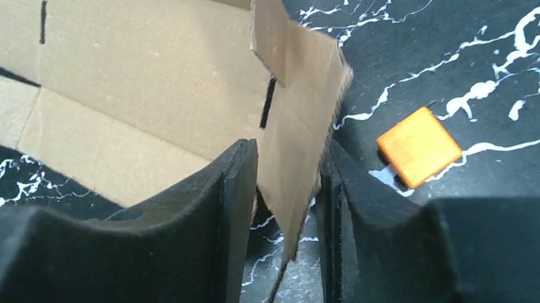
Which one is less deep in the scene, the plain brown paper box near [139, 1] or the small orange block near [418, 145]? -> the small orange block
What would you say the width of the small orange block near [418, 145] is? -> approx. 29 mm
